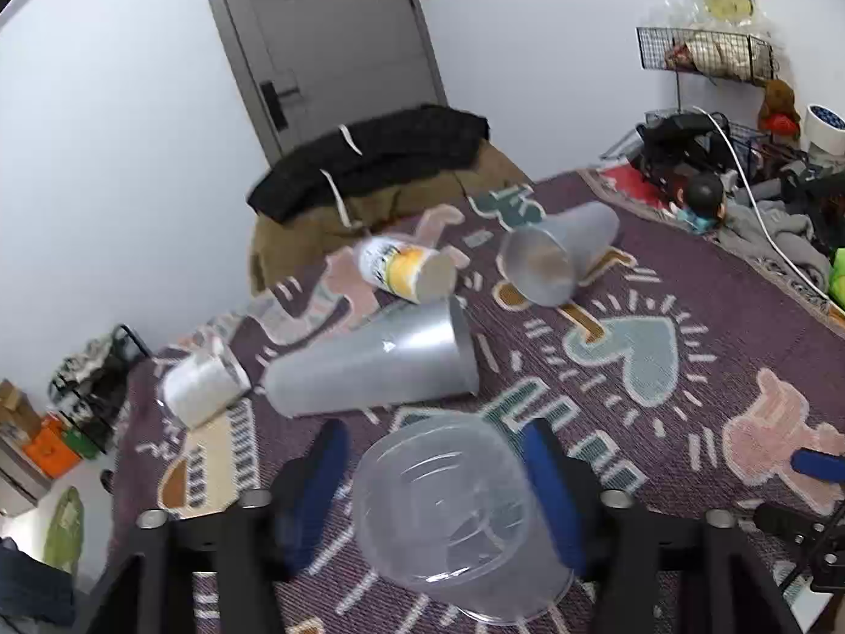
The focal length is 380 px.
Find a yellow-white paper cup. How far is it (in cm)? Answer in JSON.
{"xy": [409, 269], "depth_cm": 39.0}
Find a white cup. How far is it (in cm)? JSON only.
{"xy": [202, 382], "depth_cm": 34.6}
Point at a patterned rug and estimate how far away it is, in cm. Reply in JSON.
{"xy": [734, 330], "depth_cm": 27.8}
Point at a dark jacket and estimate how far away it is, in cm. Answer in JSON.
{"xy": [369, 161], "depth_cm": 66.6}
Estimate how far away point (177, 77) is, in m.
1.02
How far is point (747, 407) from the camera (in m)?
0.22
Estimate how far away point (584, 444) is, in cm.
25.5
